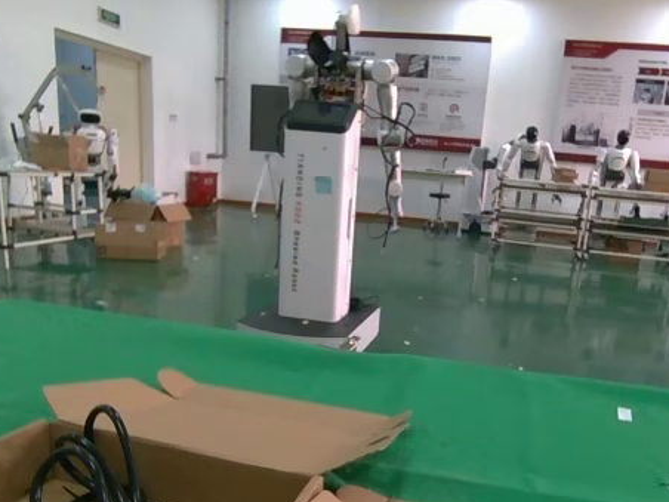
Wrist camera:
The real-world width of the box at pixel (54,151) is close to 0.28 meters.
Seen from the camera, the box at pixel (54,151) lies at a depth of 4.63 meters.
